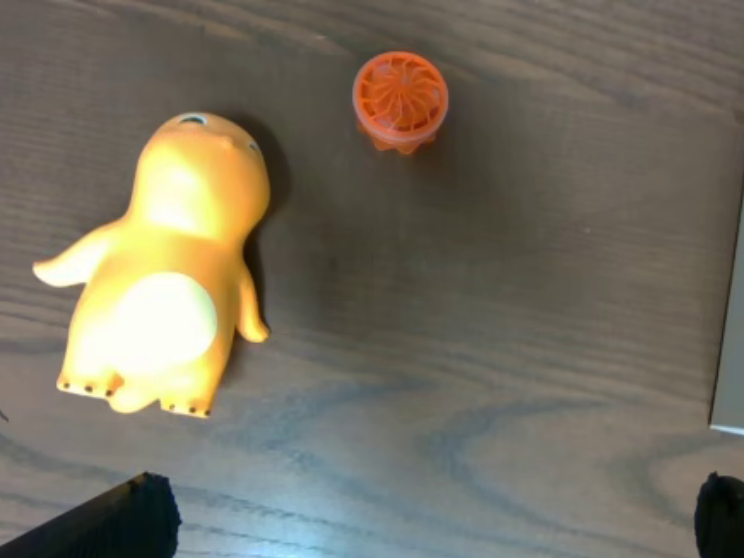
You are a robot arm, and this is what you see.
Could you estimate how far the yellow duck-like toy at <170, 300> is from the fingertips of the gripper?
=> It's 177 mm.
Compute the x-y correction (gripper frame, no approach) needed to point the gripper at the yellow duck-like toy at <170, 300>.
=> The gripper should go 108 mm to the left and 26 mm down.
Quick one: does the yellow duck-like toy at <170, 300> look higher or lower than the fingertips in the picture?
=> In the picture, the yellow duck-like toy at <170, 300> appears higher than the fingertips.
